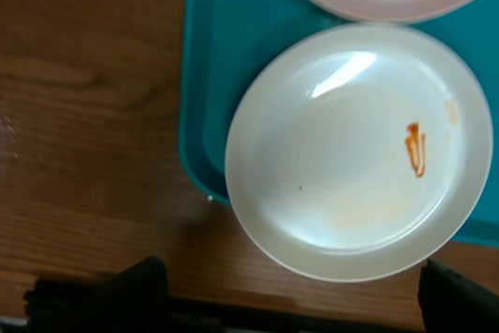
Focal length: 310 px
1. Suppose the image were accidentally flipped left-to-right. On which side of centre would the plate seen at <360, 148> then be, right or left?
Left.
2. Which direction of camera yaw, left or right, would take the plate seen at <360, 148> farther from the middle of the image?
Left.
